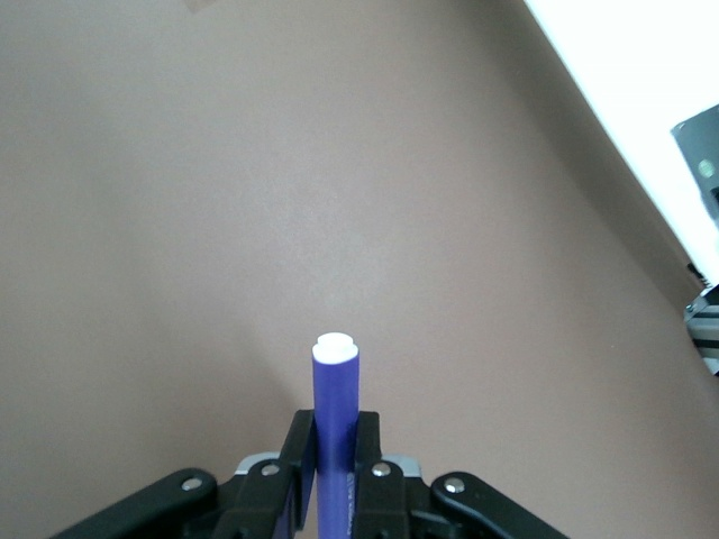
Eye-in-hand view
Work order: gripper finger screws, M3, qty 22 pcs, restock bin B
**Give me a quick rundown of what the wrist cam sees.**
A black gripper at the bottom is holding a marker-like cylinder upright, blue-purple with a white end. Behind it is a mostly bare, plain grey-beige surface. The upper right has a bright white area with some grey hardware at the edge of the frame.

**Is the pen seen at column 334, row 434 less than 7.6 centimetres out from the lens? (yes/no)**
no

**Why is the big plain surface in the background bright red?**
It isn't red, it's grey-beige.

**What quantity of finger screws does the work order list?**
It lists 22 pcs of finger screws.

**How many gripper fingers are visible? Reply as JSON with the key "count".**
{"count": 2}

**how far apart the pen seen at column 334, row 434 and point column 391, row 261
(Unit: cm) Reply in plain English.**
Straight-line distance, the pen seen at column 334, row 434 to point column 391, row 261: 24.6 centimetres.

